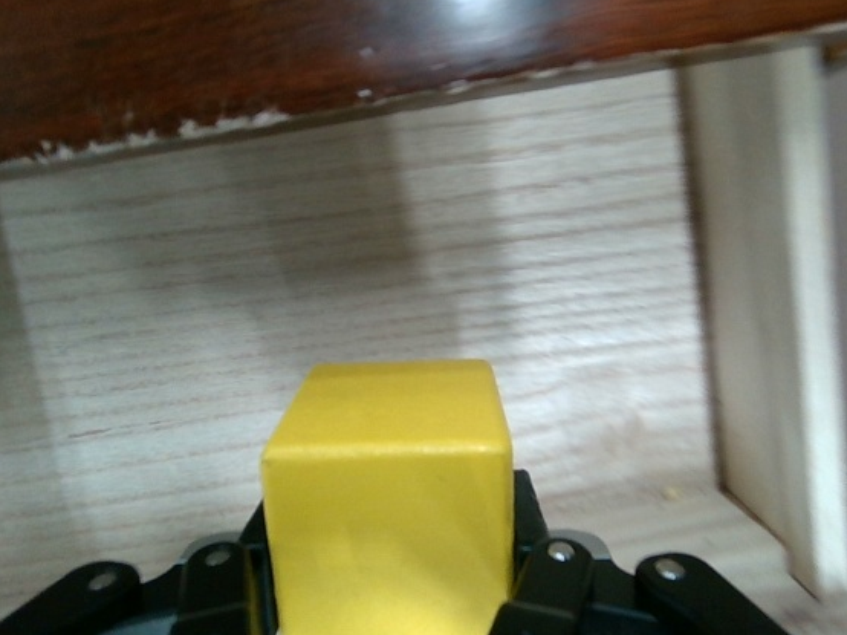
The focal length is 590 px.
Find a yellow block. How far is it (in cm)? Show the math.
Location: (389, 462)
Opposite edges: (265, 504), (511, 504)
Size in pixels = 511 − 265 = 246 px
Actual size ≈ 4.9 cm
Distance = focal length × actual size ÷ size in pixels = 590 × 4.9 ÷ 246 = 11.8 cm
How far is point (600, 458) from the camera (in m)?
0.211
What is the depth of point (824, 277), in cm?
15.8
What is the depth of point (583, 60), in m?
0.113
